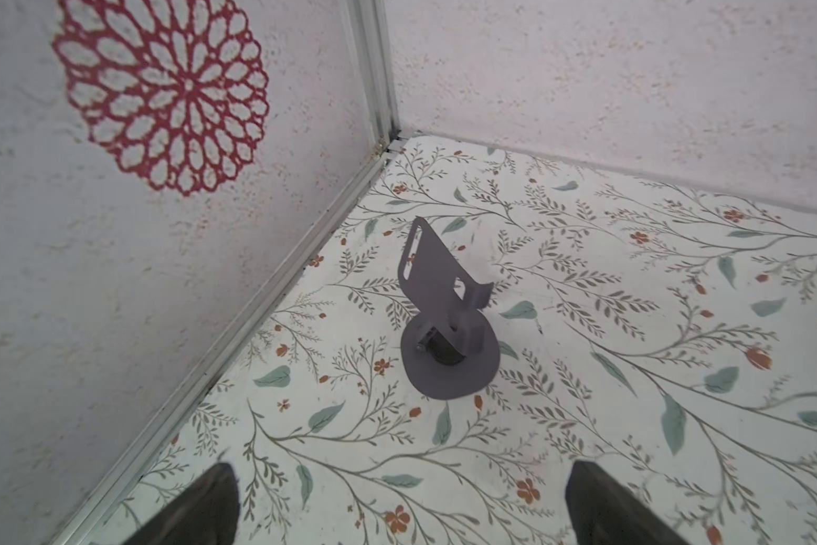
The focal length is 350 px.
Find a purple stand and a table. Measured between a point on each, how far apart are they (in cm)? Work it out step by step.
Purple stand: at (443, 318), depth ≈ 23.7 cm
Table: at (642, 417), depth ≈ 25.3 cm
Gap in the image plane ≈ 16.1 cm
Depth gap = 25.3 - 23.7 = 1.6 cm
Total distance = √(gap in the image plane² + depth gap²) = √(16.1² + 1.6²) = 16.2 cm
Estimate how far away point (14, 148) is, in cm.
21.9
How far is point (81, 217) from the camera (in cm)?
26.0
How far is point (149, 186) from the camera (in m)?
0.295
